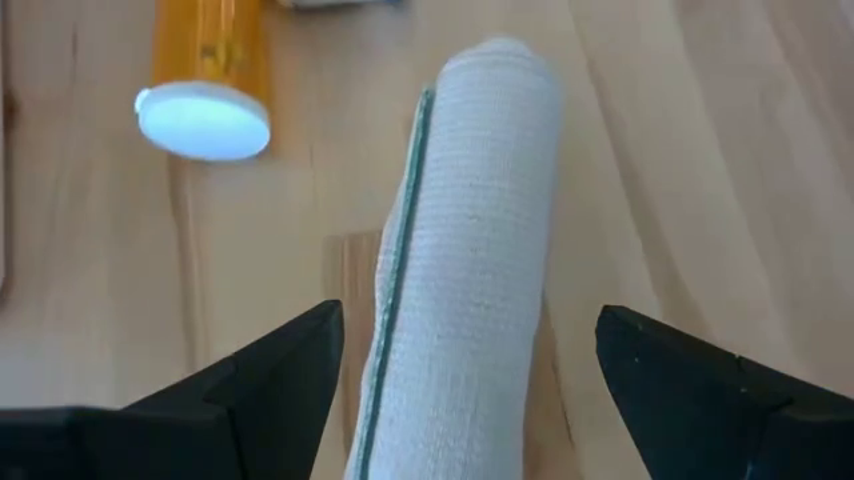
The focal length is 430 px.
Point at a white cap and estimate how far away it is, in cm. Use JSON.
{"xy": [203, 120], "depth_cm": 16.5}
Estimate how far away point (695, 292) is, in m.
0.183
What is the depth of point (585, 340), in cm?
17.9
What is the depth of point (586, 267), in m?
0.186
